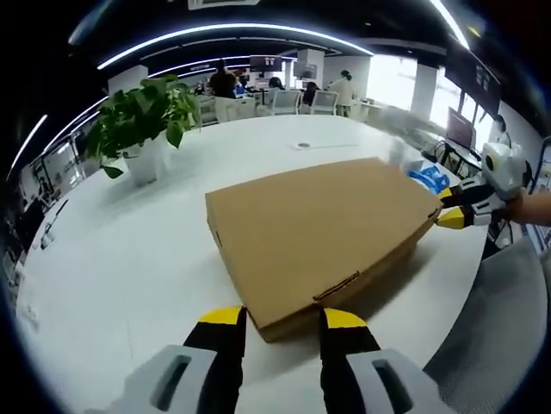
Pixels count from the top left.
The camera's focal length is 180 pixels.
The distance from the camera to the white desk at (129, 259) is 22.1 cm.
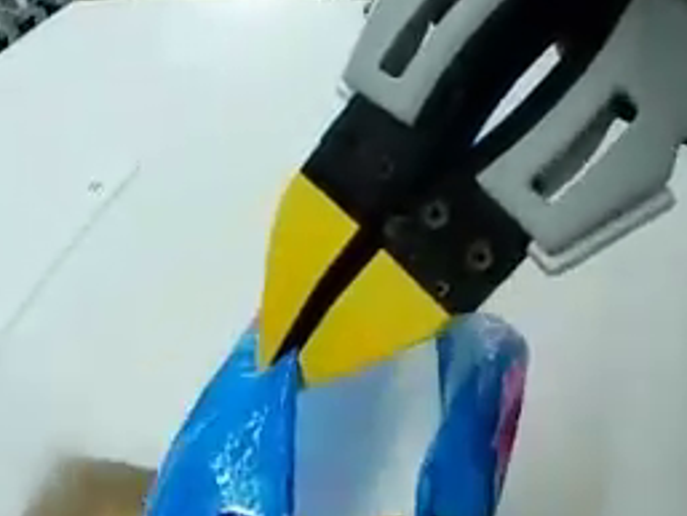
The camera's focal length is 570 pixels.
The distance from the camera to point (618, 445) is 31.7 cm.
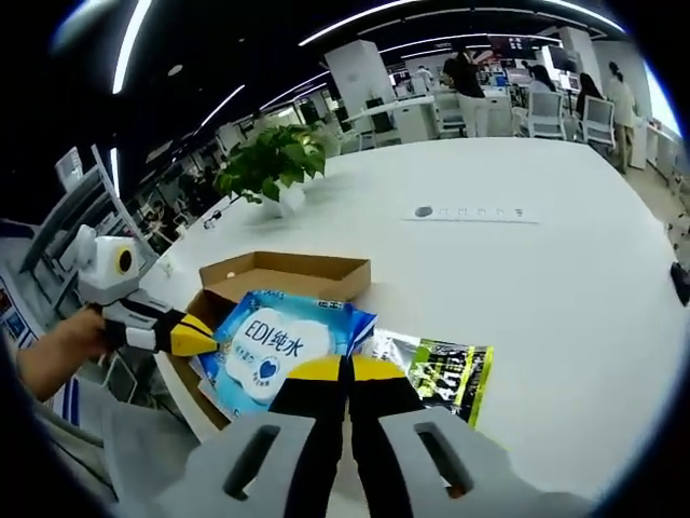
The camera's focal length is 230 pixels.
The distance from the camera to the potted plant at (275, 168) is 60.1 cm.
